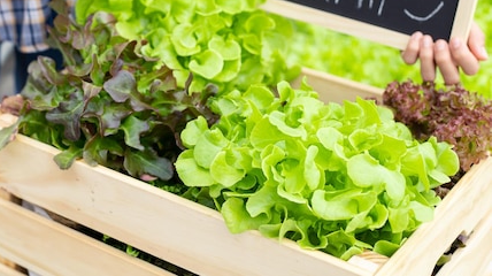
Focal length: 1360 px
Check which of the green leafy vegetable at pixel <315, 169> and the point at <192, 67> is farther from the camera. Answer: The point at <192, 67>
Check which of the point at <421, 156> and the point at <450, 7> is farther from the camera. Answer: The point at <450, 7>
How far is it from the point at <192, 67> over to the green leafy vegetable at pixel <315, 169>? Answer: 22 cm
